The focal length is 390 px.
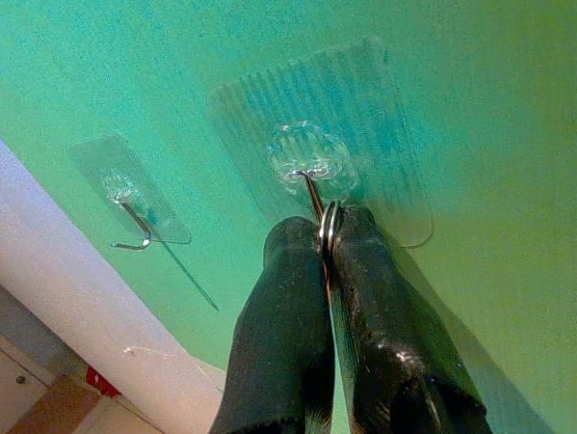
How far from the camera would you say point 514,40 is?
6.4 cm

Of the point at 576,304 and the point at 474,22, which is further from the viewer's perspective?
the point at 576,304

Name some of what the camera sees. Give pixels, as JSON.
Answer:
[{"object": "key ring", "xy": [327, 225]}]

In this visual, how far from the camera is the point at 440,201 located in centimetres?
9.0

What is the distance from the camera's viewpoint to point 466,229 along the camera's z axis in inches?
3.58

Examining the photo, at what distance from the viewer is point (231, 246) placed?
0.477ft

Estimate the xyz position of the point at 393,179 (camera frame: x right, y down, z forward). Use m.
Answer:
(0.025, -0.009, 0.093)

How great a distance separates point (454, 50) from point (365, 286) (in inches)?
1.77

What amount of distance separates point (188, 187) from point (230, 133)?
3.6 cm

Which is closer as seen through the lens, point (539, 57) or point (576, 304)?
point (539, 57)

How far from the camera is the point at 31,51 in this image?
128 millimetres

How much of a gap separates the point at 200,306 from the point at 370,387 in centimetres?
15.0

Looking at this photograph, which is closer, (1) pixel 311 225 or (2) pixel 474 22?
(2) pixel 474 22

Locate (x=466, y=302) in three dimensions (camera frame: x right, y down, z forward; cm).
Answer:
(4.8, 2.3, 10.5)

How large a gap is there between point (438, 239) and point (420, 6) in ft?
0.18

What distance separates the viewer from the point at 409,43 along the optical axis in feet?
0.23

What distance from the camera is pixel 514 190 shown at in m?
0.08

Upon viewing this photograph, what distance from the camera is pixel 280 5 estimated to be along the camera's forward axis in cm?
7.7
